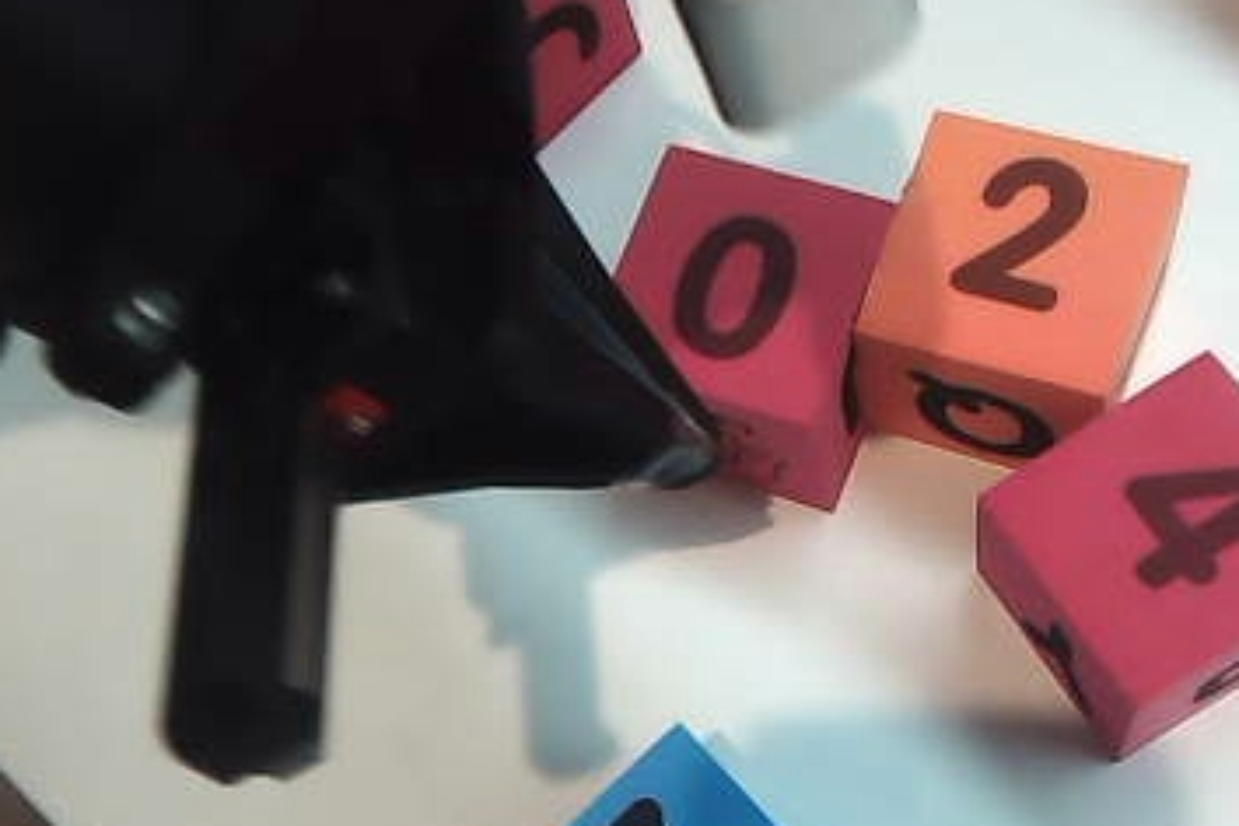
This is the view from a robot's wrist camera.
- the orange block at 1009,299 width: 2 inches
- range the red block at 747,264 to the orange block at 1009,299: 2 inches
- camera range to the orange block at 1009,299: 12 inches
